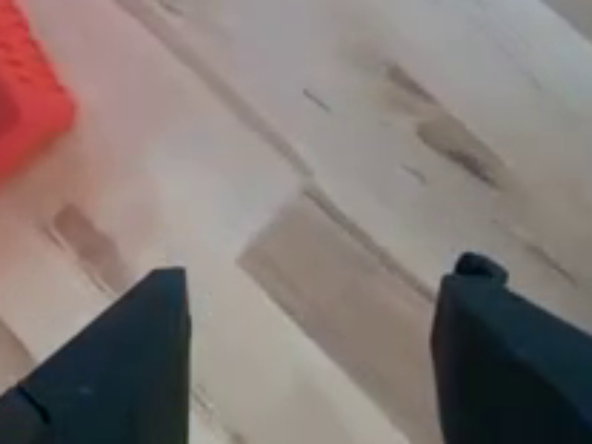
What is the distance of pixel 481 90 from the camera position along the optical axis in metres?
0.30

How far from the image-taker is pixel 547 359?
3.27 inches

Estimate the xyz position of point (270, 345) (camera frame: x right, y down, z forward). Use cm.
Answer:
(-1.0, 4.2, 32.9)

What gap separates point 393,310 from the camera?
0.32 metres

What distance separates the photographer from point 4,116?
34.7cm

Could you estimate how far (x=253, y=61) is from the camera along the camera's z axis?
31.8cm

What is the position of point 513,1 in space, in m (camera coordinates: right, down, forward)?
(0.068, -0.069, 0.290)

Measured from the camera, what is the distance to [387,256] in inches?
12.32

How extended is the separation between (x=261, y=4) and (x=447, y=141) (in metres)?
0.08

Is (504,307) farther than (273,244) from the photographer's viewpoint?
No

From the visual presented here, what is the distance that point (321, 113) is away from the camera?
31.3 centimetres

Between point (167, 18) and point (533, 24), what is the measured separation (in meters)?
0.12

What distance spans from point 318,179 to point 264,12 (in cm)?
6.0

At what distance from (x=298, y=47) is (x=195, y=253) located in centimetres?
8.2

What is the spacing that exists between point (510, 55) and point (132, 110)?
0.438 ft

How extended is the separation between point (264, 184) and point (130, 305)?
230 mm

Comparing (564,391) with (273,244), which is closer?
(564,391)

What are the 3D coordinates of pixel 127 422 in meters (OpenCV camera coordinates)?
(-0.012, 0.015, 0.069)

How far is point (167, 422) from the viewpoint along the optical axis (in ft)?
0.28

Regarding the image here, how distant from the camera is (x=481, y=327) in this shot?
91 millimetres
